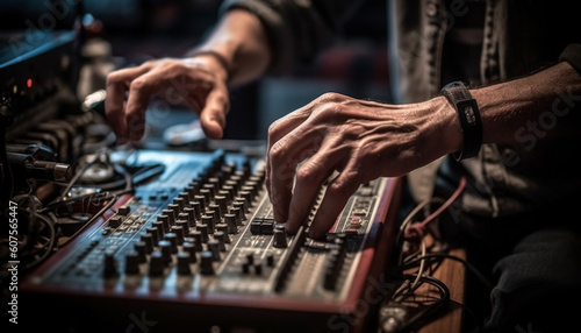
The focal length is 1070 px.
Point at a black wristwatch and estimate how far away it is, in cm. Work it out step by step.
Position in the image: (465, 118)
Endpoints: (457, 82), (473, 156)
Size in pixels = √((473 − 457)² + (156 − 82)²) = 76 px
Real size ≈ 6.5 cm
Depth = focal length × real size / size in pixels = 1070 × 6.5 / 76 = 91.5 cm
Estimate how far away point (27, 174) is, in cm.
91.4
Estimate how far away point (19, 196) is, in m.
0.90
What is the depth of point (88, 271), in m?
0.82
